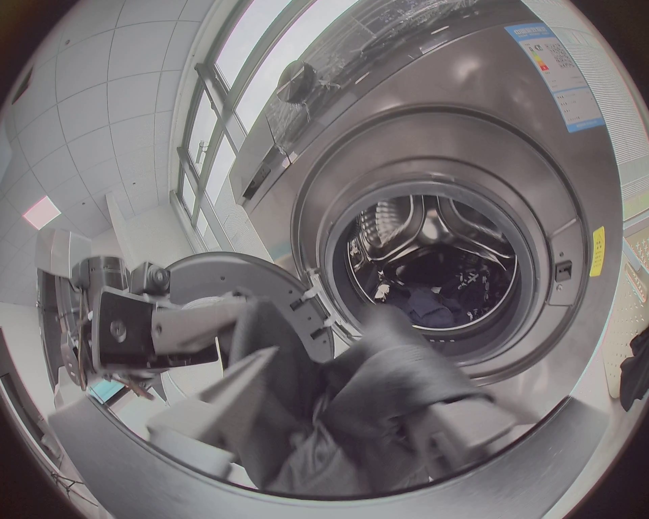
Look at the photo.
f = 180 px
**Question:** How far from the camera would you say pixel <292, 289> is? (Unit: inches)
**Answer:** That's 13 in.

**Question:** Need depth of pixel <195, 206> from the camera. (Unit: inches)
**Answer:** Its depth is about 103 in.

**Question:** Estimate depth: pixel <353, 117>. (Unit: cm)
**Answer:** The depth is 16 cm.

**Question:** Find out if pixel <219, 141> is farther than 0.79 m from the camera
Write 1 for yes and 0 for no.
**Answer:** 1

